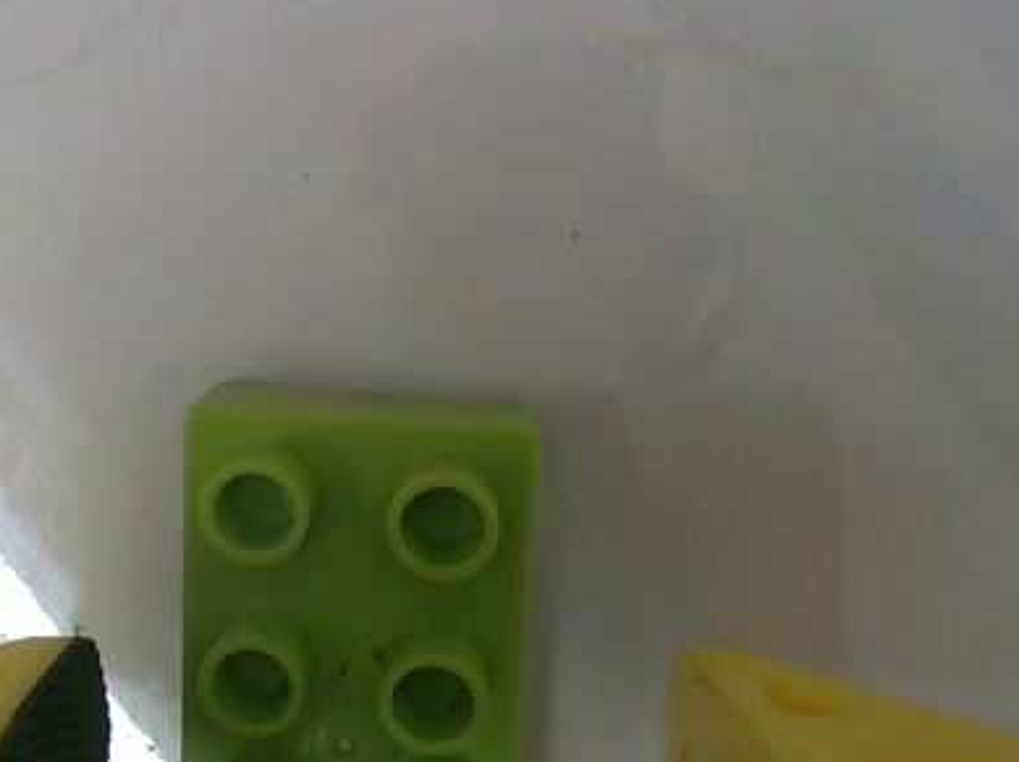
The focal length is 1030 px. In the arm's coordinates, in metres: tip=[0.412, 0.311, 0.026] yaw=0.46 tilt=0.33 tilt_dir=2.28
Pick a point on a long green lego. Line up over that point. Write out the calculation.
Long green lego: pixel (357, 522)
Spot straight below the gripper: (381, 687)
Offset right in the picture ≈ -0.002 m
Offset up in the picture ≈ 0.016 m
Picture right, in the arm's axes = (cos(yaw), sin(yaw)) = (cos(0.46), sin(0.46)) = (0.896, 0.444)
Picture up, in the arm's axes = (-sin(yaw), cos(yaw)) = (-0.444, 0.896)
Move = offset right × picture right + offset up × picture up = -0.002 × (0.896, 0.444) + 0.016 × (-0.444, 0.896) = (-0.009, 0.013) m
Goal = tip + move = (0.412, 0.311) + (-0.009, 0.013) = (0.403, 0.324) m
Distance to move = √((-0.009)² + 0.013²) = 0.016 m
Already lined up (within 0.02 m)? 0.016 < 0.02, so yes
